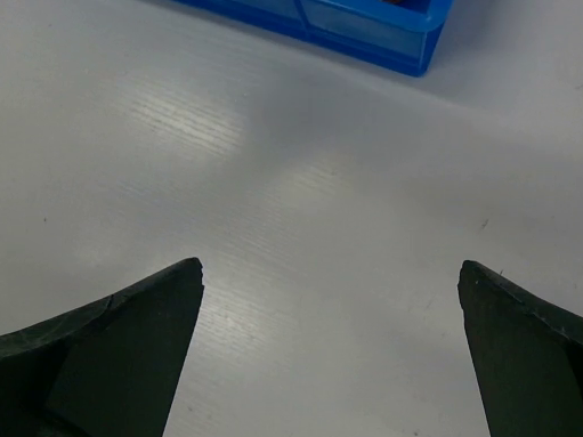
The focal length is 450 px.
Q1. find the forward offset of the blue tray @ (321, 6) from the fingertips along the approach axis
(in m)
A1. 0.184 m more.

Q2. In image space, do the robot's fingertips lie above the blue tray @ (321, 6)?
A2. No.

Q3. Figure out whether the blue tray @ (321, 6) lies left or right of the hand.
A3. left

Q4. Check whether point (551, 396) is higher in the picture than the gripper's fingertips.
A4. No.

